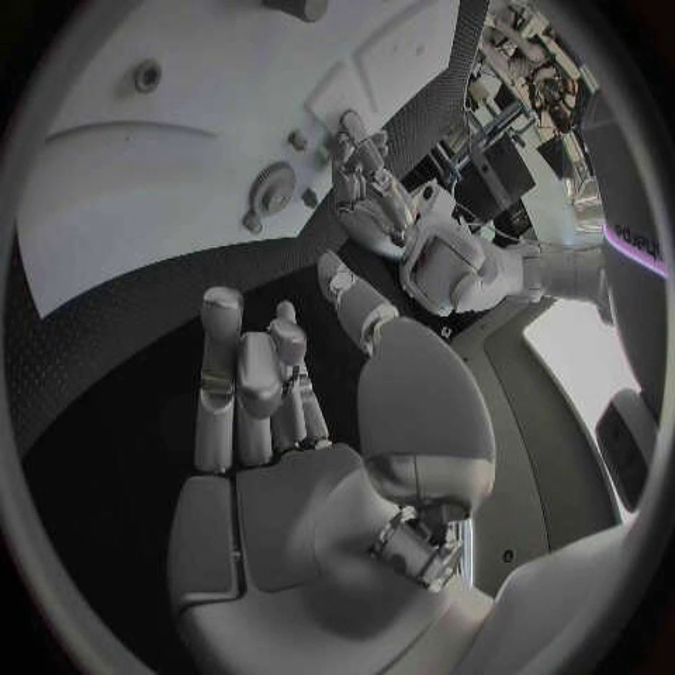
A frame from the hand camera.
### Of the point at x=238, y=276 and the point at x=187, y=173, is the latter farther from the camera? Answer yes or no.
no

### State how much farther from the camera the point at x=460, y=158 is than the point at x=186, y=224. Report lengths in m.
around 0.724 m

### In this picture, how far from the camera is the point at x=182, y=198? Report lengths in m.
around 0.109 m

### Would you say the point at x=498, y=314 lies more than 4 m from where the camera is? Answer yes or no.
no

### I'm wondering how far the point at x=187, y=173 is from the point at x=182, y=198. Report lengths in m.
around 0.020 m

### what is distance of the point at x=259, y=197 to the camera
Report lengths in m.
around 0.174 m

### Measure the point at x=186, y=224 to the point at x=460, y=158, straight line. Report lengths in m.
around 1.476 m

